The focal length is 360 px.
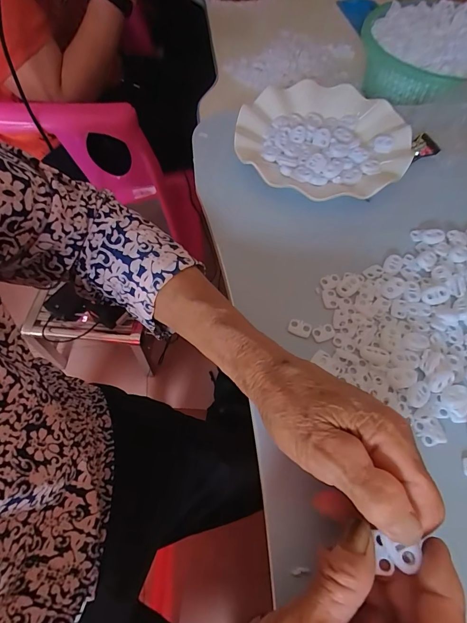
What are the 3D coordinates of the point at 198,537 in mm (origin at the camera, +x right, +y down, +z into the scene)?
(-86, 548, 868)

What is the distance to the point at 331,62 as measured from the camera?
0.67 meters

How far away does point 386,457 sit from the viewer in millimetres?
175

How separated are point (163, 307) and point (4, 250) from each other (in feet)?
0.36

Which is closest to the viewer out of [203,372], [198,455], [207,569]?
[198,455]

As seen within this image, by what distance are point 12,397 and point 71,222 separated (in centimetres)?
12.9

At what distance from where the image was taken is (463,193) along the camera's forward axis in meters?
0.36

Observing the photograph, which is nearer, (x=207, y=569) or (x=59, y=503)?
(x=59, y=503)

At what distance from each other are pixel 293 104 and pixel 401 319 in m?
0.29

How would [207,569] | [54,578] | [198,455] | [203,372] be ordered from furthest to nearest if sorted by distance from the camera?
[203,372], [207,569], [198,455], [54,578]

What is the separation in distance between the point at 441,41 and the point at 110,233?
1.720 ft

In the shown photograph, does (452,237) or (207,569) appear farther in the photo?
(207,569)

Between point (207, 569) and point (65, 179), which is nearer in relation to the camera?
point (65, 179)

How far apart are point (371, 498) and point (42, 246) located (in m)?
0.26

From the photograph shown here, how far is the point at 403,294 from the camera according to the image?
30.2 centimetres

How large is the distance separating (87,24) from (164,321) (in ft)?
2.29

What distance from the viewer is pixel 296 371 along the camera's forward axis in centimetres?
19.8

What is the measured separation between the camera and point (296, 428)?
180mm

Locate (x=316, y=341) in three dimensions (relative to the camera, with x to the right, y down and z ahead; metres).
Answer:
(0.066, 0.024, 0.286)

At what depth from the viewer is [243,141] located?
0.37 m

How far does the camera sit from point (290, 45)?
659mm

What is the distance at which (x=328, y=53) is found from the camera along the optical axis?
26.11 inches

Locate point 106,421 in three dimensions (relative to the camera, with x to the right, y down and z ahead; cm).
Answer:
(-13.6, 11.8, 38.3)
